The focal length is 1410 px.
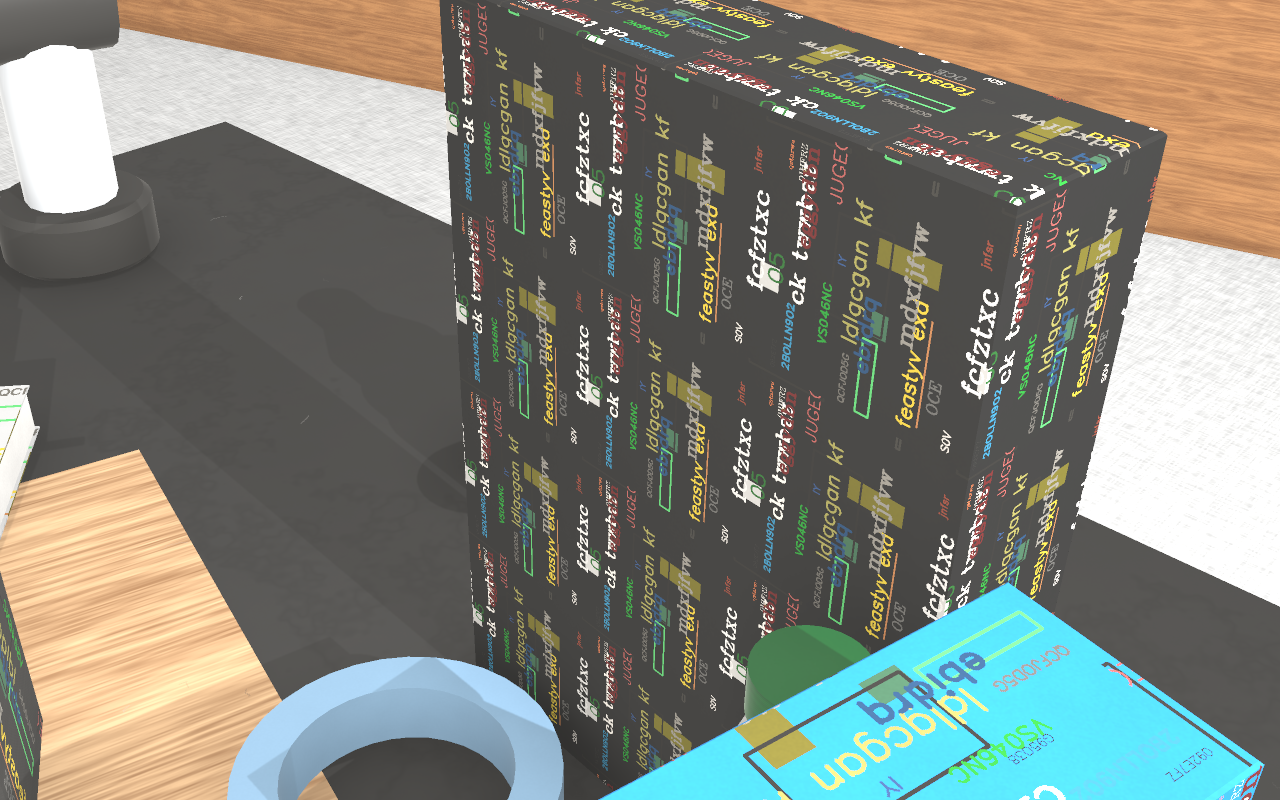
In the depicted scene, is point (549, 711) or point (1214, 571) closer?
point (549, 711)

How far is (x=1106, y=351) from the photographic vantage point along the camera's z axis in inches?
13.07

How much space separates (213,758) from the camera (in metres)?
0.491

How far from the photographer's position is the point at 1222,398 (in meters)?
2.017

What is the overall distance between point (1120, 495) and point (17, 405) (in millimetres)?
1487

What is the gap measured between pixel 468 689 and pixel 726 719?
0.369 feet

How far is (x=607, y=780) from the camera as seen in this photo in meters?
0.483

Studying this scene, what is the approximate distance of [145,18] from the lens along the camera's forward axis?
3.228 metres

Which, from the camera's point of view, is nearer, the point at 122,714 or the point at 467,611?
the point at 122,714

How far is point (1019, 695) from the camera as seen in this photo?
0.255 meters

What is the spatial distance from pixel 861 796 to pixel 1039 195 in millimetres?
122

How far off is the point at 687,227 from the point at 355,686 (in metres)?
0.227

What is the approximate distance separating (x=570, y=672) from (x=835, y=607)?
14.3 cm

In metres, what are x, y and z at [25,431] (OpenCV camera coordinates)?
(-0.279, 0.014, 0.642)

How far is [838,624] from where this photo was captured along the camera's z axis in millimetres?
360

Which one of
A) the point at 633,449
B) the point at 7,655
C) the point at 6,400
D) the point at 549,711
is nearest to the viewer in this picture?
the point at 633,449

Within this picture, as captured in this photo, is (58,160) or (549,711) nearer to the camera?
(549,711)

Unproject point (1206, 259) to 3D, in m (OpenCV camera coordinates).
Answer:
(0.959, -0.238, 2.389)

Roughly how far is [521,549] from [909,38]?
2191 mm

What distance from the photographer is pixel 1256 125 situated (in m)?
2.308

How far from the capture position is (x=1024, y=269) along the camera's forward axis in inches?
11.28

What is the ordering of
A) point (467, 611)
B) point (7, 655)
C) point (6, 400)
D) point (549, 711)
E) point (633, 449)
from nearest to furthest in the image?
point (633, 449) < point (7, 655) < point (549, 711) < point (467, 611) < point (6, 400)

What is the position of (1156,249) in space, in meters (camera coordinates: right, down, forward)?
(0.884, -0.258, 2.417)
